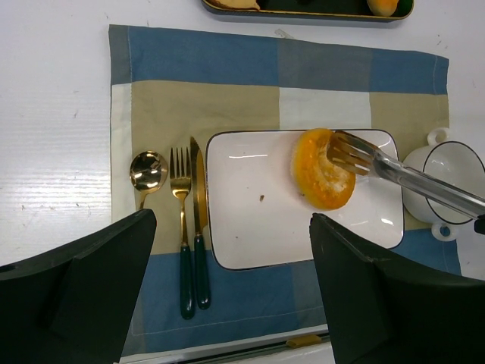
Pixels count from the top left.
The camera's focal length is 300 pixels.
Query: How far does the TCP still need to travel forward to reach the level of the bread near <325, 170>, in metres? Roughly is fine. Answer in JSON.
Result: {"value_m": 0.14}
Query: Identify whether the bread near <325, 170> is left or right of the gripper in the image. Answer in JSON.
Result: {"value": "right"}
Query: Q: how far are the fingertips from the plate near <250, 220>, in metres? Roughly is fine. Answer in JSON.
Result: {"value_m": 0.21}
